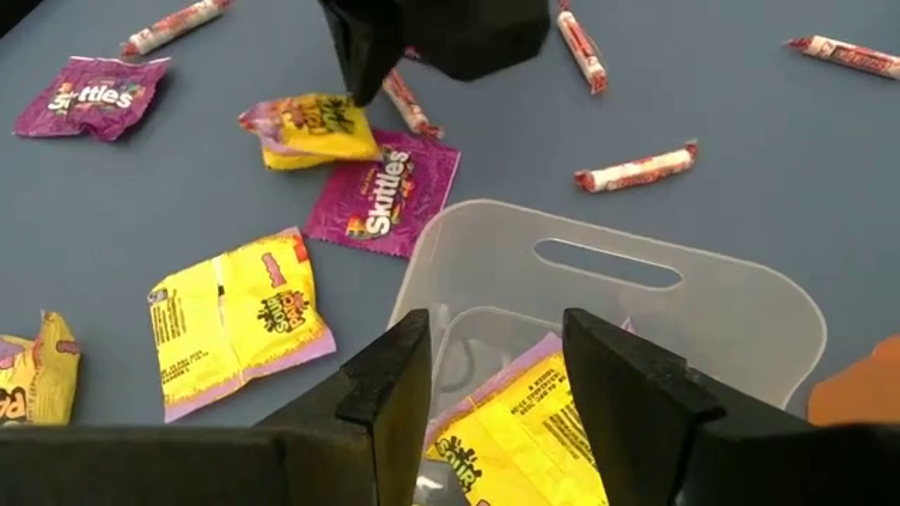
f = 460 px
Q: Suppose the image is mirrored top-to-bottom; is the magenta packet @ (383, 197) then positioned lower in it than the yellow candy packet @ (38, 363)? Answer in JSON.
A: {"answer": "yes"}
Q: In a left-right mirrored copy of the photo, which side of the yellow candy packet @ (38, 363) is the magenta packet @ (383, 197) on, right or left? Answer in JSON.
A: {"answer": "left"}
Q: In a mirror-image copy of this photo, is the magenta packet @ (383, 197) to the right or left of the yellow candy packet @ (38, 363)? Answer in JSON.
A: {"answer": "left"}
